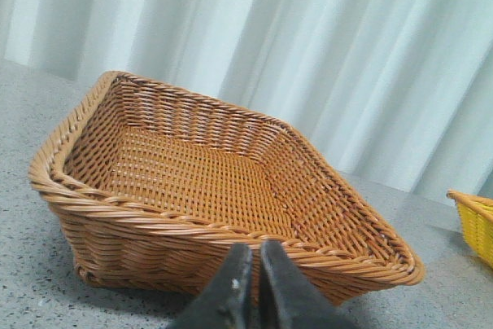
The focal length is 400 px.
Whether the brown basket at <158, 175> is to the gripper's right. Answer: no
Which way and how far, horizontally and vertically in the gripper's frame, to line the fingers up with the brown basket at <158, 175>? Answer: Left: 3.3 inches; down: 2.2 inches.
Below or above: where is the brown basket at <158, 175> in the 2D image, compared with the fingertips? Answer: Above.
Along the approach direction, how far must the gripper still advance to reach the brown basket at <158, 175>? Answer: Roughly 9.7 inches.
